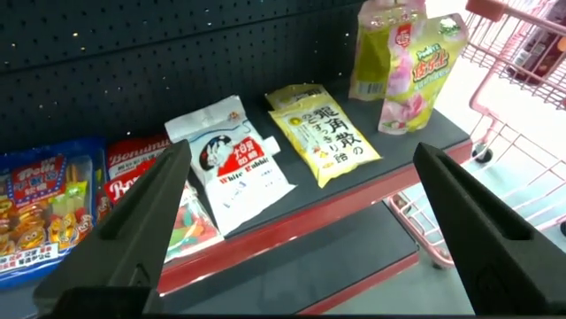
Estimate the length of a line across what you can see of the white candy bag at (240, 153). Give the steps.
Actual size ≈ 13.7 cm
Edges: (198, 177), (268, 139)
Size in pixels = √((268 - 198)² + (177 - 139)²) = 80 px
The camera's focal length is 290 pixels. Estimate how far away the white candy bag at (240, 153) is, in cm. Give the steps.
Depth = focal length × actual size / size in pixels = 290 × 13.7 / 80 = 49.7 cm
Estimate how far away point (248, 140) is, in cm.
48.8
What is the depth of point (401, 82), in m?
0.492
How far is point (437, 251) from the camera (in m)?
0.814
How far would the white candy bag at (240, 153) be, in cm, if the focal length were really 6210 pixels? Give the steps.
Depth = focal length × actual size / size in pixels = 6210 × 13.7 / 80 = 1063.5 cm
